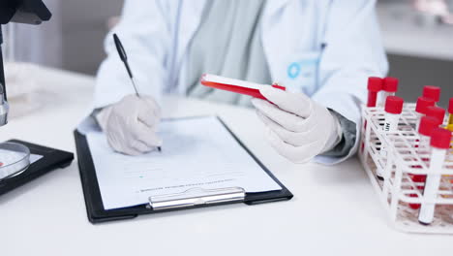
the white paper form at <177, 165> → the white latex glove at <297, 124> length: 153 mm
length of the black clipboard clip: 105 mm
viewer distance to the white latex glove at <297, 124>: 780 mm
